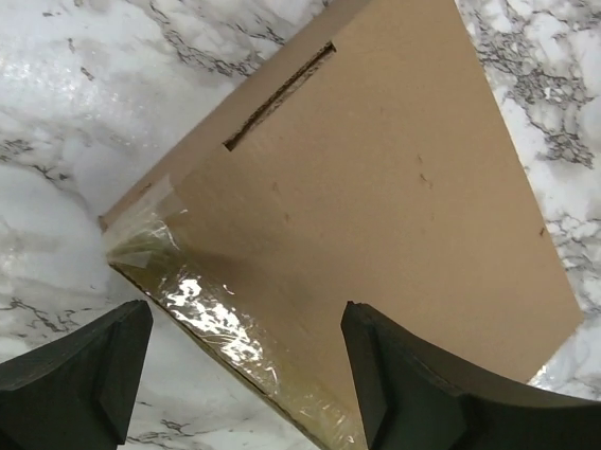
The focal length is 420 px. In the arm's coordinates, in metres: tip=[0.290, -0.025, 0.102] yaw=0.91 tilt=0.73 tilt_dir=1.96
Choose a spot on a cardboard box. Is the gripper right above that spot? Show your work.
Cardboard box: at (357, 175)
Going straight down, the gripper lands at: (222, 289)
Offset right in the image ≈ 0.063 m
Offset up in the image ≈ 0.045 m
Image right, in the arm's axes = (cos(yaw), sin(yaw)) = (cos(0.91), sin(0.91)) = (0.614, 0.790)
Image up, in the arm's axes = (-sin(yaw), cos(yaw)) = (-0.790, 0.614)
Move = offset right × image right + offset up × image up = 0.063 × (0.614, 0.790) + 0.045 × (-0.790, 0.614) = (0.003, 0.077) m
Target = tip + move = (0.290, -0.025) + (0.003, 0.077) = (0.293, 0.052) m
Length of the move = √(0.003² + 0.077²) = 0.077 m
Lined up (within 0.02 m)? 0.077 ≥ 0.02, so no
